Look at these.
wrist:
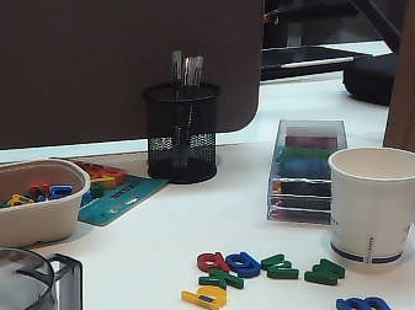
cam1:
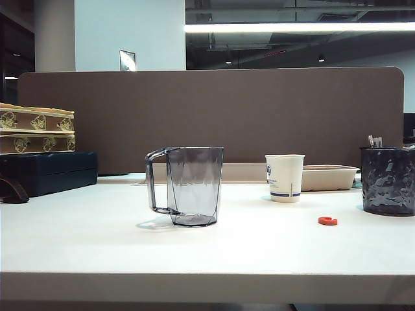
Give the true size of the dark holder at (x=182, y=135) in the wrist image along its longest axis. ~10.9 cm
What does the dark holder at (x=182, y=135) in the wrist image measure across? ~7.6 cm
